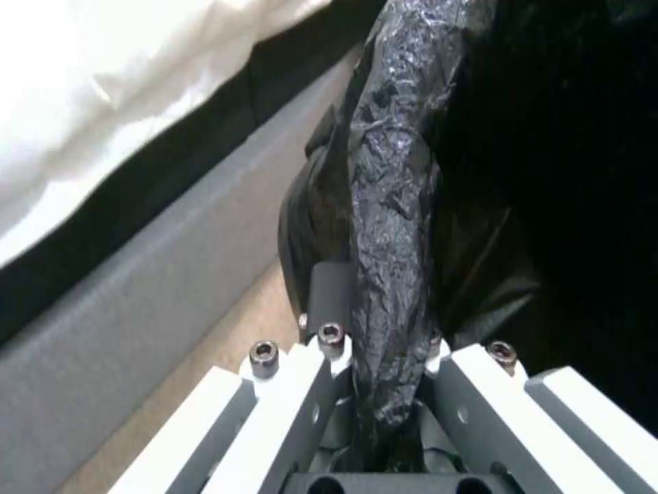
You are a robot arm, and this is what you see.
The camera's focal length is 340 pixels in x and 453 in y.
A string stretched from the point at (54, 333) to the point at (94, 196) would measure 11.4 cm.
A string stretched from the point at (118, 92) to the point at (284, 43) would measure 31.9 cm.
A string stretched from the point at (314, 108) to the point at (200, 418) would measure 66.3 cm.
